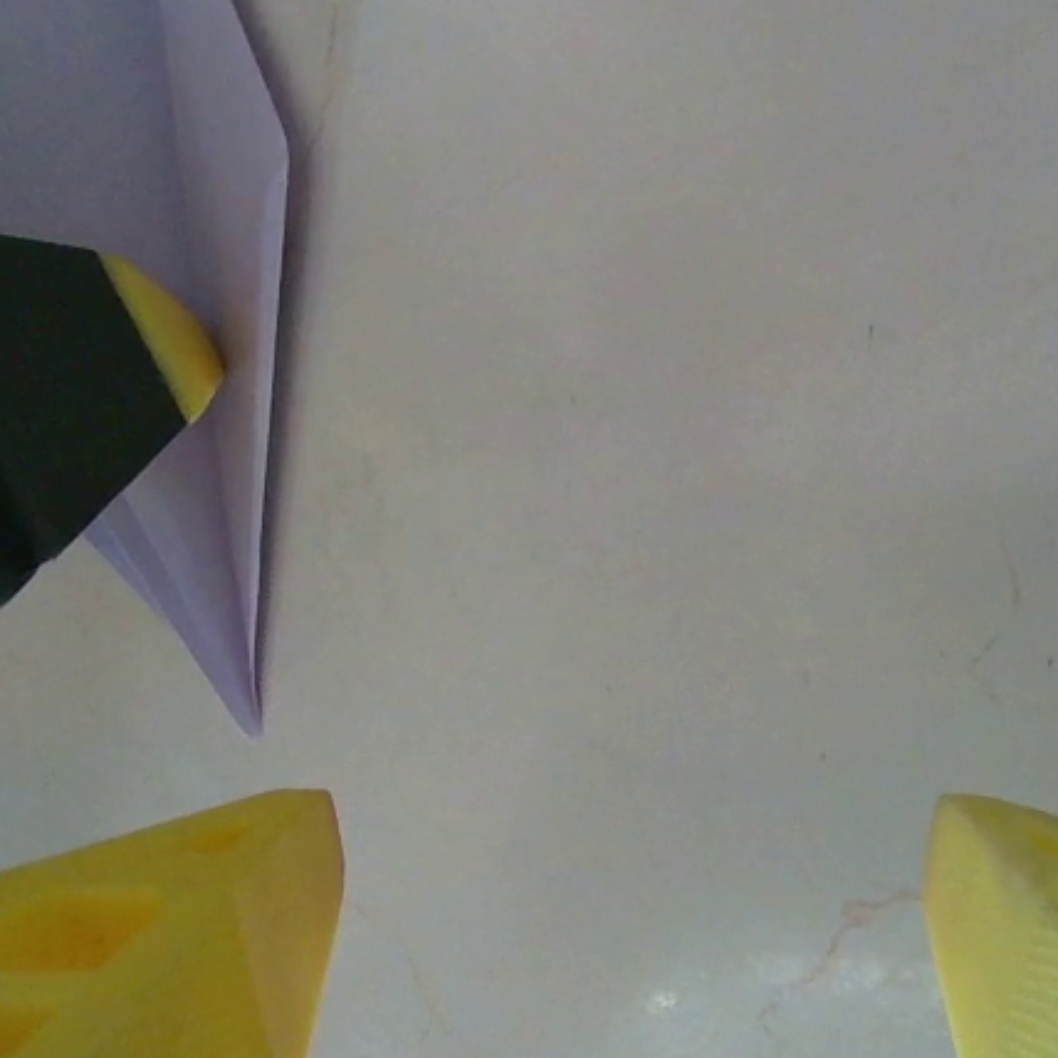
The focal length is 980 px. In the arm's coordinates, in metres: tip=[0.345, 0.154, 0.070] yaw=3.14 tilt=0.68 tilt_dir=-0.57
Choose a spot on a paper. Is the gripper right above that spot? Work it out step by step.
Paper: at (45, 70)
Spot straight below the gripper: (857, 685)
Error right in the picture ~ -0.218 m
Error up in the picture ~ 0.122 m
Picture right, in the arm's axes = (cos(yaw), sin(yaw)) = (cos(3.14), sin(3.14)) = (-1.000, 0.002)
Picture up, in the arm's axes = (-sin(yaw), cos(yaw)) = (-0.002, -1.000)
Move = error right * picture right + error up * picture up = -0.218 * (-1.000, 0.002) + 0.122 * (-0.002, -1.000) = (0.218, -0.122) m
Target = tip + move = (0.345, 0.154) + (0.218, -0.122) = (0.563, 0.032) m
Distance to move = sqrt(0.218**2 + (-0.122)**2) = 0.250 m
Lined up (within 0.02 m)? 0.250 >= 0.02, so no
